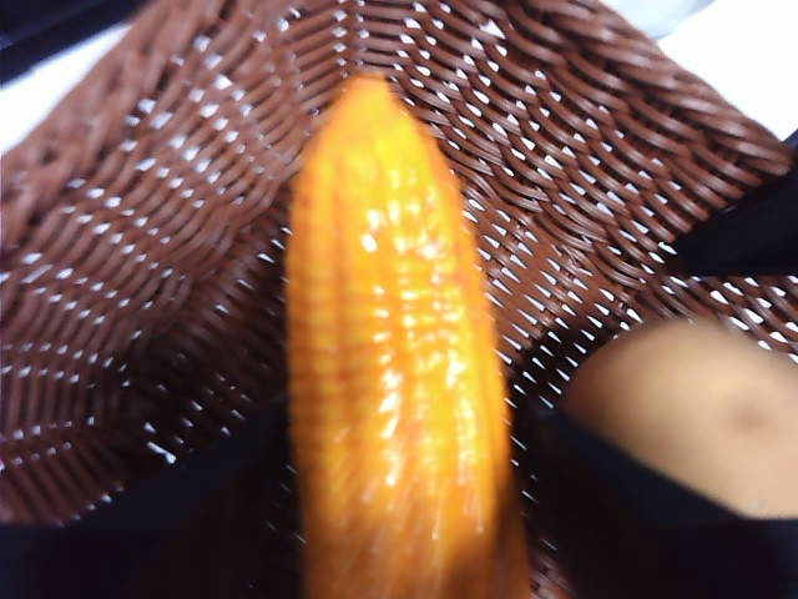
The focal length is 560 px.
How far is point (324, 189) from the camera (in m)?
0.104
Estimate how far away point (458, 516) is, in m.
0.098
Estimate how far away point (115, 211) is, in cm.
17.4
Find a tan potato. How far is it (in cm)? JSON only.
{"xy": [700, 402], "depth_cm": 14.7}
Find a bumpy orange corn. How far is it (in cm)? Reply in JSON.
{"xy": [400, 437], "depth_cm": 9.7}
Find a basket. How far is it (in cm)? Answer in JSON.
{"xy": [591, 150], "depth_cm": 19.4}
